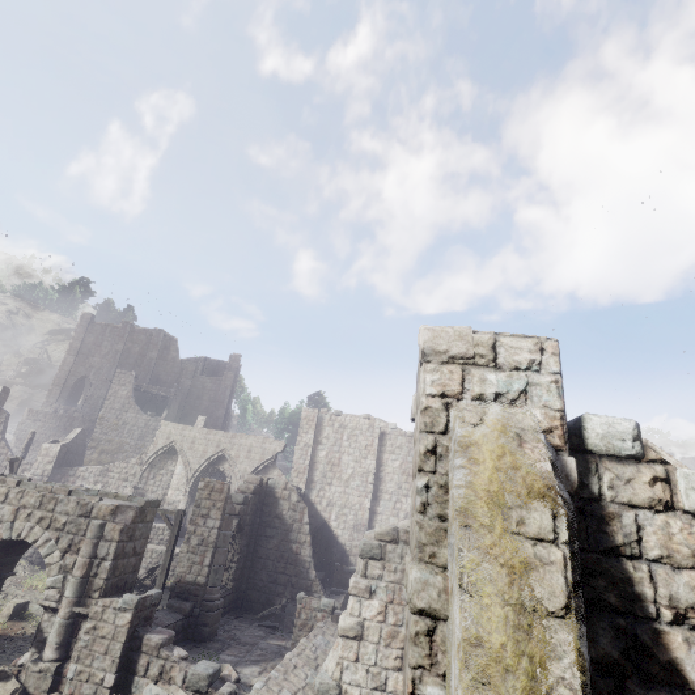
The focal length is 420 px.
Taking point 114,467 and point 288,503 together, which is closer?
point 288,503

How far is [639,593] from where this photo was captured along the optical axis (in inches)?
140

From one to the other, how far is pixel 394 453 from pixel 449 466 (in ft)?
97.0

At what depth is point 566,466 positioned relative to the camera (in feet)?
12.1

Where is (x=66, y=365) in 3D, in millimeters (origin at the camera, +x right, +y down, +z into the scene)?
(-34646, 2311, 51506)

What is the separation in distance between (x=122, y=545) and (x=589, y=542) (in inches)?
550

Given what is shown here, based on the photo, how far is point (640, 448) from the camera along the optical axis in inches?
153

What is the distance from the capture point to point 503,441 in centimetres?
326

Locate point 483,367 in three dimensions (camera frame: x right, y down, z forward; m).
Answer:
(1.34, 0.20, 4.17)

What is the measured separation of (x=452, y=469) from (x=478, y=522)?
931 millimetres

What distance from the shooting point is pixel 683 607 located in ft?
11.4

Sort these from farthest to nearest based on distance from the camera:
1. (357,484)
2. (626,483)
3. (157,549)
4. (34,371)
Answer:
1. (34,371)
2. (357,484)
3. (157,549)
4. (626,483)

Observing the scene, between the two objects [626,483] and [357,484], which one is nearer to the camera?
[626,483]

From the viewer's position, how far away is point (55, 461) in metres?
31.4

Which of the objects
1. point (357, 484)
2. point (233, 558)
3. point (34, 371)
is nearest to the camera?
point (233, 558)

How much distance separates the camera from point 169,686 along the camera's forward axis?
11.6 metres

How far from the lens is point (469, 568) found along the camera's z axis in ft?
9.10

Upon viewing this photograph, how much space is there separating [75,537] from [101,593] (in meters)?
1.87

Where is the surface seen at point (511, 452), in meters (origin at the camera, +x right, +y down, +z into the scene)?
(1.22, 0.78, 3.17)

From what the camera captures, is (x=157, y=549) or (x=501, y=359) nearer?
(x=501, y=359)

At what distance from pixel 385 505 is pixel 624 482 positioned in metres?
29.3

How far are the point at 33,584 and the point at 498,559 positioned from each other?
26.2 m

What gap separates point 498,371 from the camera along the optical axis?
13.5ft
